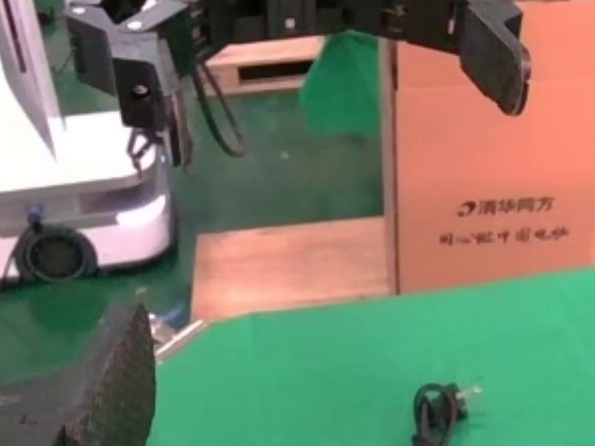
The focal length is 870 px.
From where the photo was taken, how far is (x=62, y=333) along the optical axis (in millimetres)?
2005

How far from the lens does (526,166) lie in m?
1.451

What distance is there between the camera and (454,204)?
4.924 feet

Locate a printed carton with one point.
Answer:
(506,128)

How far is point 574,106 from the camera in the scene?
1.387 metres

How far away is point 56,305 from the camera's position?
2101 mm

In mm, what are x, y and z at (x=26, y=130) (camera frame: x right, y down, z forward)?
(-617, -209, 2085)

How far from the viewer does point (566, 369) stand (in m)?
0.793

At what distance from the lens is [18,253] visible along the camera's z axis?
212.9 cm

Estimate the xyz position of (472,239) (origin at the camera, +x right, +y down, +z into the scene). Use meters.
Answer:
(0.316, 0.031, 1.540)

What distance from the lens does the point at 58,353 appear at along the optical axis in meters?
1.949
